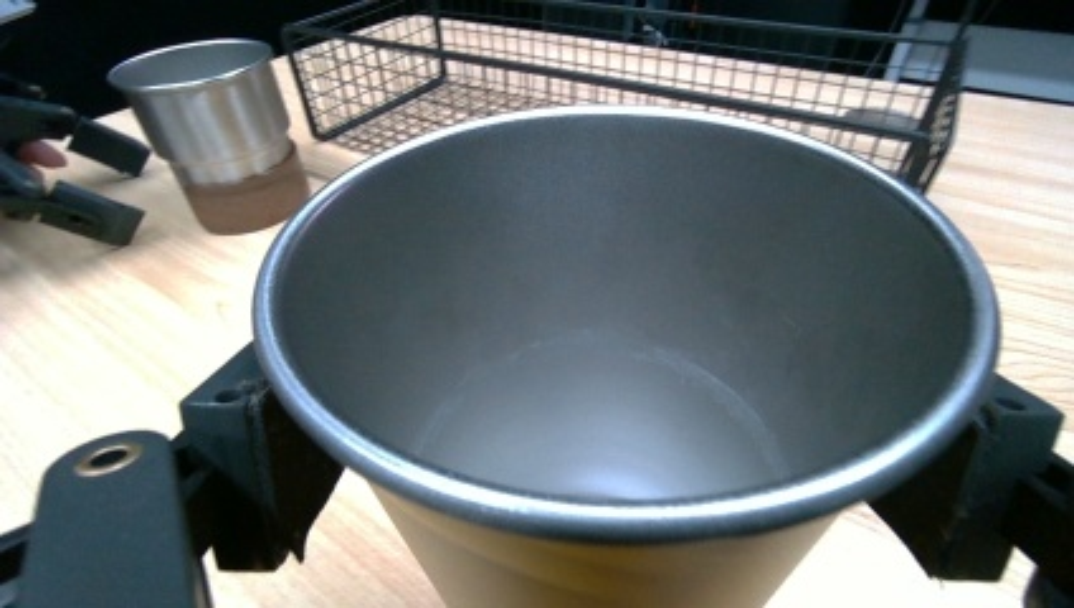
[request] Can you tell how far the cup at <198, 87> is from the camera? Measure in millimetres.
[reply] 261 mm
[request] wondering how long the cup at <198, 87> is
Measure in millimetres.
[reply] 110 mm
[request] Give the depth of the basket at <558, 46> relative to the camera. Measure in millimetres.
[reply] 552 mm
